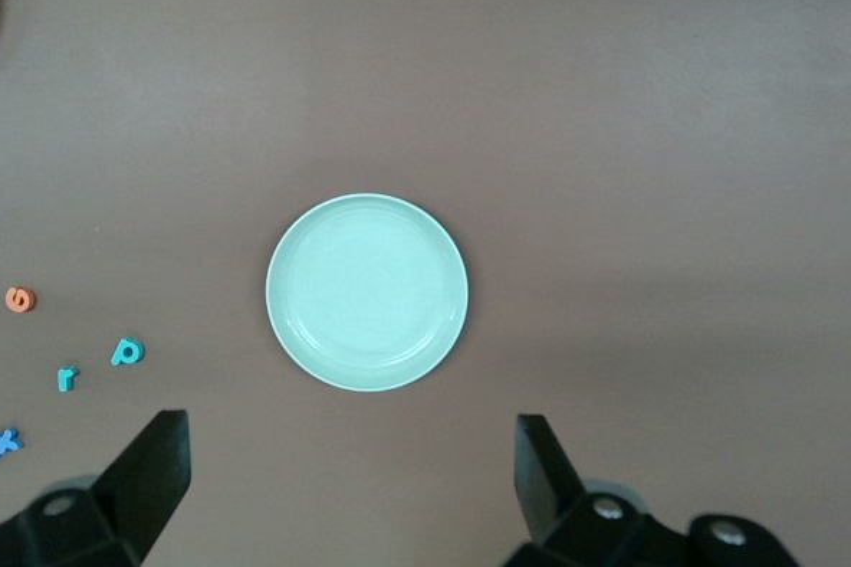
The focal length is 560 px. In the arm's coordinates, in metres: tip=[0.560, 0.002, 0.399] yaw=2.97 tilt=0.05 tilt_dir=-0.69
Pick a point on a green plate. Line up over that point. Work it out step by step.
Green plate: pixel (367, 278)
Spot straight below the gripper: (398, 248)
Offset right in the picture ≈ -0.031 m
Offset up in the picture ≈ -0.031 m
Picture right, in the arm's axes = (cos(yaw), sin(yaw)) = (cos(2.97), sin(2.97)) = (-0.985, 0.171)
Picture up, in the arm's axes = (-sin(yaw), cos(yaw)) = (-0.171, -0.985)
Move = offset right × picture right + offset up × picture up = -0.031 × (-0.985, 0.171) + (-0.031) × (-0.171, -0.985) = (0.036, 0.025) m
New position = tip + move = (0.560, 0.002) + (0.036, 0.025) = (0.596, 0.027) m
Distance to move = √(0.036² + 0.025²) = 0.044 m
Already lined up (within 0.02 m)? 0.044 ≥ 0.02, so no
